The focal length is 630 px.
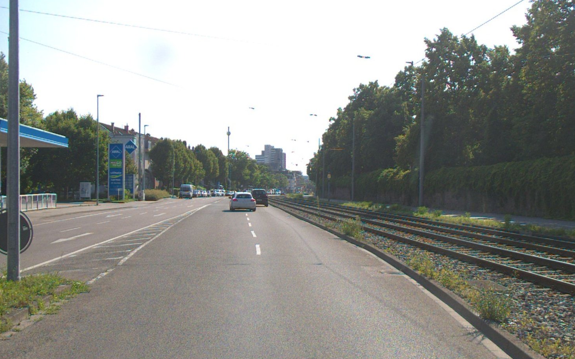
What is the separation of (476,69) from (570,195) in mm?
28163

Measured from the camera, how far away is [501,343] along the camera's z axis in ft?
21.4

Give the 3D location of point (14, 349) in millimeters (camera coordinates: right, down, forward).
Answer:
(-2589, 1540, 5944)

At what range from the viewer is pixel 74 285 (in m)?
9.59

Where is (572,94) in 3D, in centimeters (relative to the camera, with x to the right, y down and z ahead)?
(1547, -440, 3468)

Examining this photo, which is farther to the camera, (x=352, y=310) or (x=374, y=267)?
(x=374, y=267)

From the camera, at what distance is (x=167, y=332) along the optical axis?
22.2 ft

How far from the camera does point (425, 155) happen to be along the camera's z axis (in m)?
54.6

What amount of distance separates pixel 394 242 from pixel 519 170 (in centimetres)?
1925

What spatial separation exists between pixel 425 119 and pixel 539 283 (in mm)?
45896

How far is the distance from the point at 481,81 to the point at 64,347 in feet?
176

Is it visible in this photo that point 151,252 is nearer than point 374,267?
No

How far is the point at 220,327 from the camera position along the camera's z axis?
7.14 meters

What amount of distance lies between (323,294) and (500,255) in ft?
25.6

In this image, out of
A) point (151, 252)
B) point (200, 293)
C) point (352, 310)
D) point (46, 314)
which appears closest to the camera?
point (46, 314)

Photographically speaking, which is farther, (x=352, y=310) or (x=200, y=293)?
(x=200, y=293)

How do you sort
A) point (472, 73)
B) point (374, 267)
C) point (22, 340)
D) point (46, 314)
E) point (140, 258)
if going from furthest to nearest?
point (472, 73)
point (140, 258)
point (374, 267)
point (46, 314)
point (22, 340)

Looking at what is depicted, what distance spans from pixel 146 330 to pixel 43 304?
1.89 meters

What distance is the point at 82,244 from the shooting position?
17983mm

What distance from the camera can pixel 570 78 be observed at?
36.7 meters

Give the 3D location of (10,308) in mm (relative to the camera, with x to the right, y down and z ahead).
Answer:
(-3180, 1411, 7198)

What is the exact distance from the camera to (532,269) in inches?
512

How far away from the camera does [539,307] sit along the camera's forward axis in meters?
8.28
